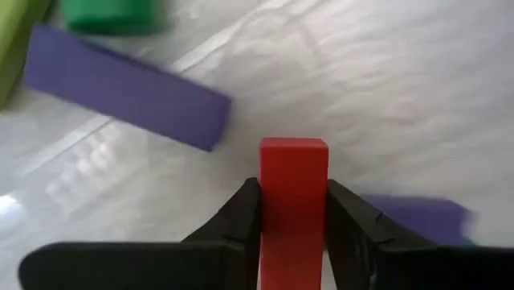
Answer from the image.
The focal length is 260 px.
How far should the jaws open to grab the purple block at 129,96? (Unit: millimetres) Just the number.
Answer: 23
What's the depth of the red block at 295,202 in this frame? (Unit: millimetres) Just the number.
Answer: 90
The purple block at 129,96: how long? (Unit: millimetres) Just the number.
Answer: 77
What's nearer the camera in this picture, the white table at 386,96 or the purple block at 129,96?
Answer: purple block
